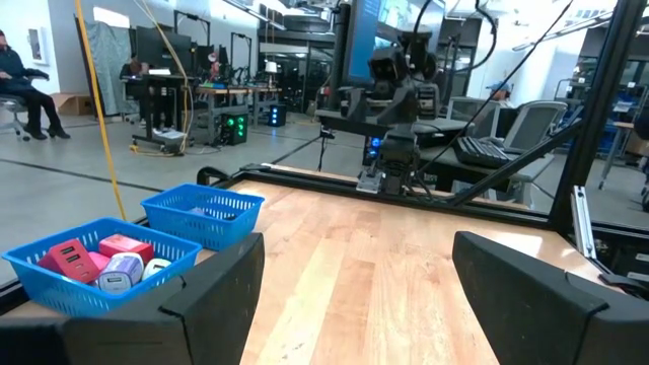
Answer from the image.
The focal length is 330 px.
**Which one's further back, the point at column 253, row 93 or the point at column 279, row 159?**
The point at column 253, row 93.

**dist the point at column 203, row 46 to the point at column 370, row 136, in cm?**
367 centimetres.

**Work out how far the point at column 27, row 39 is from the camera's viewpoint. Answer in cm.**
406 centimetres.

